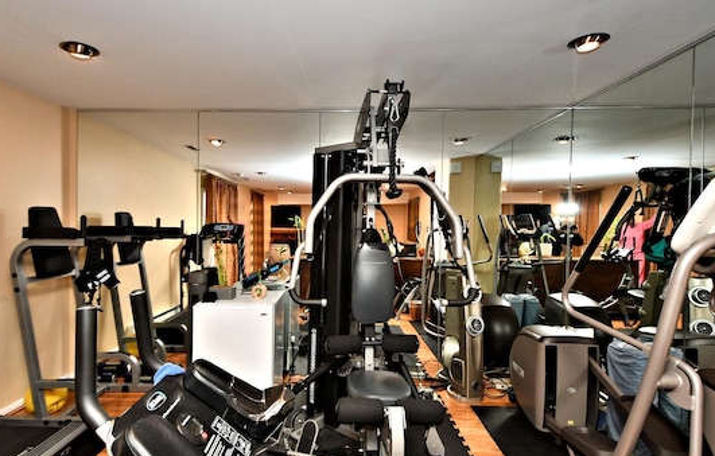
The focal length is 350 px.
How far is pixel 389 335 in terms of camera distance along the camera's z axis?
6.65ft

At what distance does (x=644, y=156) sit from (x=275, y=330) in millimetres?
3011

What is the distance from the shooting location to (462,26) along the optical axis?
1874 millimetres

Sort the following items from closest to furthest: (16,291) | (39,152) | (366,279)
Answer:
(366,279) < (16,291) < (39,152)

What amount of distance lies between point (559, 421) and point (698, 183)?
67.3 inches

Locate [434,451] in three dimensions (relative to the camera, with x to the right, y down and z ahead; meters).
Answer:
(0.46, 1.35, 2.05)

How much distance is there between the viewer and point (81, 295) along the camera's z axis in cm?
268

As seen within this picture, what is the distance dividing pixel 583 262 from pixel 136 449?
1.73 metres

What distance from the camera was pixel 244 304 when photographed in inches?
102

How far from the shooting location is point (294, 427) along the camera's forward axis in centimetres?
237

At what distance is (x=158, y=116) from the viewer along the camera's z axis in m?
3.30

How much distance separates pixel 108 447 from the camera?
75 cm

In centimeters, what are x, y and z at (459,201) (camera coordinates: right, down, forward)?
(114, -29, 394)

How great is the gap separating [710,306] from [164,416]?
1.86 meters

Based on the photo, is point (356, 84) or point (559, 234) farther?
point (559, 234)

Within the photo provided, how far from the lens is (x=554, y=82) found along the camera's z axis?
264 cm

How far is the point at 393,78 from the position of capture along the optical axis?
2495 mm

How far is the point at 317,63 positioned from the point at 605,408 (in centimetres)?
320

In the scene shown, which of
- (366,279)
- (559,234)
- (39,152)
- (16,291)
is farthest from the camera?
(559,234)

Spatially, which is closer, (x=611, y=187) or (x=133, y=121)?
(x=611, y=187)

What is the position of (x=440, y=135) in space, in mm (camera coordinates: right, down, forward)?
(846, -939, 3605)

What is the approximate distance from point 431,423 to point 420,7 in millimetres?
1923

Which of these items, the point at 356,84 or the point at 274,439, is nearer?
the point at 274,439
